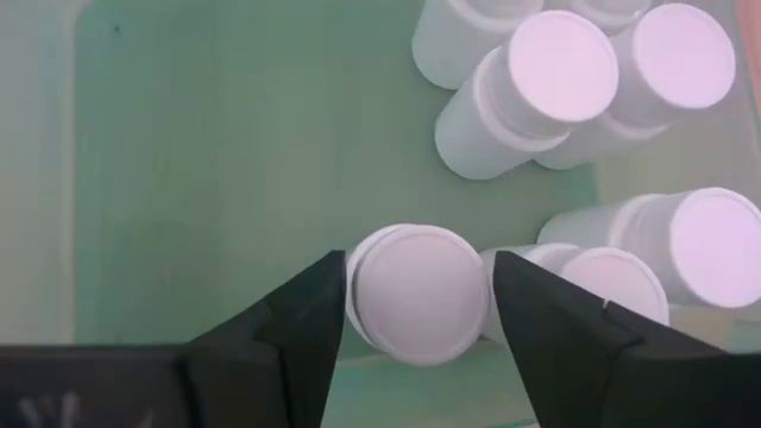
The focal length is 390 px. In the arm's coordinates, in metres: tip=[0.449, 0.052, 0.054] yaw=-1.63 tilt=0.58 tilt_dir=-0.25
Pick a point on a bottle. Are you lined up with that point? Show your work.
Bottle: pixel (419, 295)
Spot straight below the gripper: (417, 282)
Offset right in the picture ≈ -0.002 m
Offset up in the picture ≈ -0.003 m
Picture right, in the arm's axes = (cos(yaw), sin(yaw)) = (cos(-1.63), sin(-1.63)) = (-0.059, -0.998)
Picture up, in the arm's axes = (-sin(yaw), cos(yaw)) = (0.998, -0.059)
Move = offset right × picture right + offset up × picture up = -0.002 × (-0.059, -0.998) + (-0.003) × (0.998, -0.059) = (-0.003, 0.002) m
Target = tip + move = (0.449, 0.052) + (-0.003, 0.002) = (0.446, 0.054) m
Length of the move = √((-0.003)² + 0.002²) = 0.004 m
Lined up (within 0.02 m)? 0.004 < 0.02, so yes
